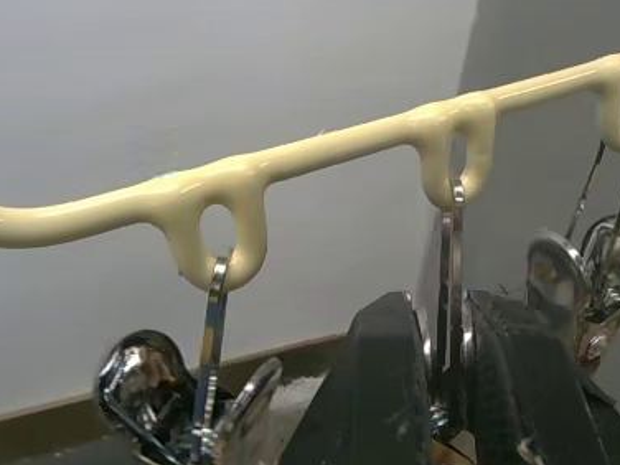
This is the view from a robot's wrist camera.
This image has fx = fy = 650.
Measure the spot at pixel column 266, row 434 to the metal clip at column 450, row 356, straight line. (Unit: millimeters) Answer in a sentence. distance from the spot at pixel column 266, row 434 to the metal clip at column 450, row 356 is roughly 29 millimetres
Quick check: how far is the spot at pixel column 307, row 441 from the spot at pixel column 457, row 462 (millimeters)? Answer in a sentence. Measured in 3D, the distance from the spot at pixel column 307, row 441 to the spot at pixel column 457, row 462 is 34 millimetres.
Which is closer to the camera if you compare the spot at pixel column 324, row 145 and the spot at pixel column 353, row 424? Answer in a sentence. In the depth comparison of the spot at pixel column 324, row 145 and the spot at pixel column 353, row 424, the closer one is the spot at pixel column 353, row 424.
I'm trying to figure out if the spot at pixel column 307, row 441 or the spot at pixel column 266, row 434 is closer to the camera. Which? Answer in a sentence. Comparing the spot at pixel column 307, row 441 with the spot at pixel column 266, row 434, the nearer to the camera is the spot at pixel column 307, row 441.
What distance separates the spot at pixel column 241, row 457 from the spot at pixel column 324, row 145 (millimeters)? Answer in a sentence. The straight-line distance between the spot at pixel column 241, row 457 and the spot at pixel column 324, row 145 is 50 millimetres.
